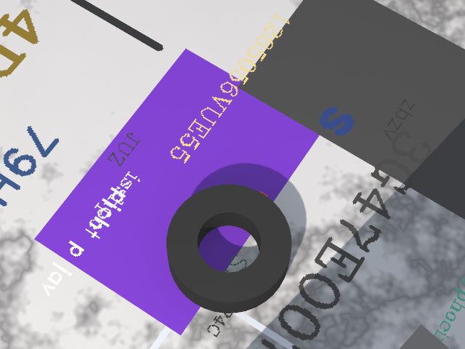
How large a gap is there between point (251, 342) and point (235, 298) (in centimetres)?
2.7

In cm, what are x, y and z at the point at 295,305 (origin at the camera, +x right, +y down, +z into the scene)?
(3.2, 6.6, 48.2)

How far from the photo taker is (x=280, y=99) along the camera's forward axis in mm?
531

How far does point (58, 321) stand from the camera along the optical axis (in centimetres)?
47.6

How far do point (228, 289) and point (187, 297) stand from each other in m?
0.027

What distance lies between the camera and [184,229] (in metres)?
0.477

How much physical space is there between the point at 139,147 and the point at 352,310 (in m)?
0.144

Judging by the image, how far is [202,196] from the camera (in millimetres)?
485

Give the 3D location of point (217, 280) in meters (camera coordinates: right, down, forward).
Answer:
(-0.007, 0.052, 0.466)

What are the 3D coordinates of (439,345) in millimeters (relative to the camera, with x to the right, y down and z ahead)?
(65, 54, 299)

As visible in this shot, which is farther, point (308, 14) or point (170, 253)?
point (308, 14)

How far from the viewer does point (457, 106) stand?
20.89 inches

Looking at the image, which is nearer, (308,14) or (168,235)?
(168,235)

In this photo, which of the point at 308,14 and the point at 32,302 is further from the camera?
the point at 308,14

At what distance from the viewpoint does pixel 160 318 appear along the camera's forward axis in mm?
477

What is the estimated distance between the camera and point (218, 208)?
48.2 cm

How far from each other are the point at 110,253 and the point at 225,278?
2.59 inches

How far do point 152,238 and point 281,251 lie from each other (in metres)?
0.070

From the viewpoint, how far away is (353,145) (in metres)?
0.519

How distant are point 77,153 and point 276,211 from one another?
116 millimetres

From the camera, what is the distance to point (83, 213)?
500mm
